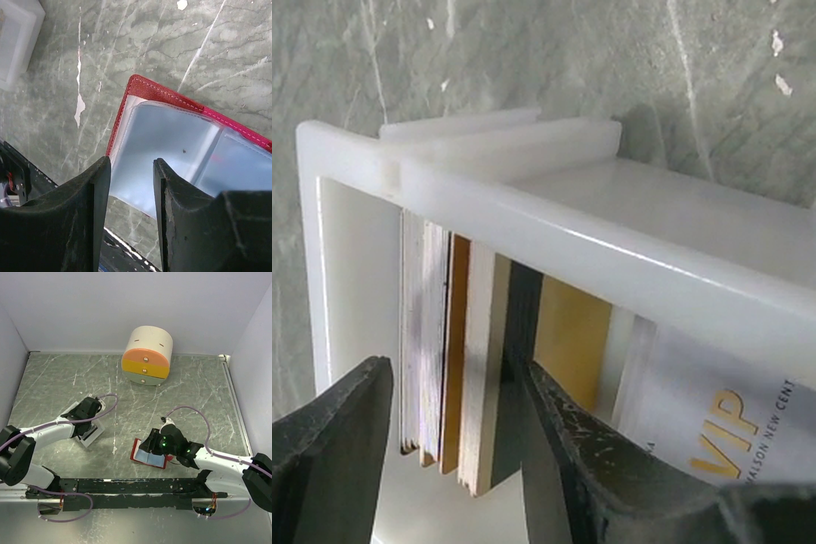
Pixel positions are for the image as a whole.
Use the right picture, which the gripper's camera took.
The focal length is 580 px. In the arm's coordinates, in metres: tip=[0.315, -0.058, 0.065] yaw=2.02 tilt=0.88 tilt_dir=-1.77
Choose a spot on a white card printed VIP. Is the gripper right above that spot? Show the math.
White card printed VIP: at (731, 431)
Going straight down, the gripper lands at: (481, 372)
Gap right in the picture ≈ 0.052 m
Gap up in the picture ≈ -0.009 m
Picture right, in the arm's axes = (cos(yaw), sin(yaw)) = (cos(2.02), sin(2.02)) = (-0.434, 0.901)
Picture up, in the arm's axes = (-sin(yaw), cos(yaw)) = (-0.901, -0.434)
Move = gap right × picture right + gap up × picture up = 0.052 × (-0.434, 0.901) + (-0.009) × (-0.901, -0.434) = (-0.014, 0.051) m
Goal = tip + move = (0.315, -0.058) + (-0.014, 0.051) = (0.301, -0.007) m
Length of the move = √((-0.014)² + 0.051²) = 0.053 m
Lined up (within 0.02 m)? 0.053 ≥ 0.02, so no
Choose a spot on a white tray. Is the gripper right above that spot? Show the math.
White tray: at (348, 296)
Going straight down, the gripper lands at: (481, 372)
Gap right in the picture ≈ -0.027 m
Gap up in the picture ≈ 0.020 m
Picture right, in the arm's axes = (cos(yaw), sin(yaw)) = (cos(2.02), sin(2.02)) = (-0.434, 0.901)
Picture up, in the arm's axes = (-sin(yaw), cos(yaw)) = (-0.901, -0.434)
Move = gap right × picture right + gap up × picture up = -0.027 × (-0.434, 0.901) + 0.020 × (-0.901, -0.434) = (-0.006, -0.033) m
Goal = tip + move = (0.315, -0.058) + (-0.006, -0.033) = (0.309, -0.091) m
Length of the move = √((-0.006)² + (-0.033)²) = 0.034 m
Lined up (within 0.02 m)? 0.034 ≥ 0.02, so no
